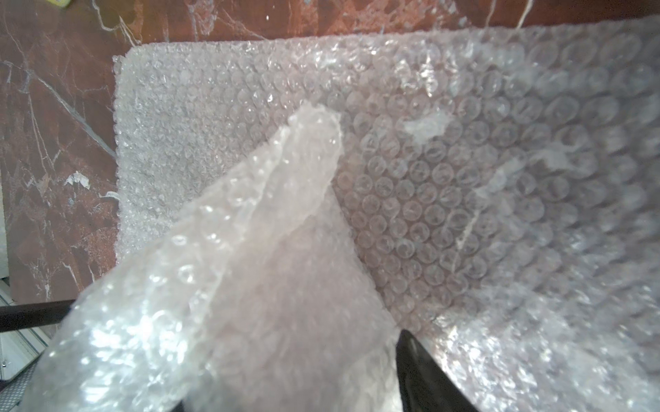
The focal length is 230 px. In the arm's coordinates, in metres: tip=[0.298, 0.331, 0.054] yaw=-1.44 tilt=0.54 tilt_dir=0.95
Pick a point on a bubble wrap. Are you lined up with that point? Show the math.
Bubble wrap: pixel (496, 179)
Where the gripper would land: (354, 290)
Error right in the image ~ 0.065 m
Error up in the image ~ 0.062 m
Image right, in the arm's axes = (cos(yaw), sin(yaw)) = (cos(-1.44), sin(-1.44)) = (0.130, -0.991)
Image up, in the arm's axes = (-sin(yaw), cos(yaw)) = (0.991, 0.130)
Move = error right * image right + error up * image up = 0.065 * (0.130, -0.991) + 0.062 * (0.991, 0.130) = (0.070, -0.056) m
Goal = tip + move = (0.298, 0.331) + (0.070, -0.056) = (0.368, 0.275) m
Distance to move = sqrt(0.070**2 + (-0.056)**2) = 0.090 m
Lined up (within 0.02 m)? 0.090 >= 0.02, so no
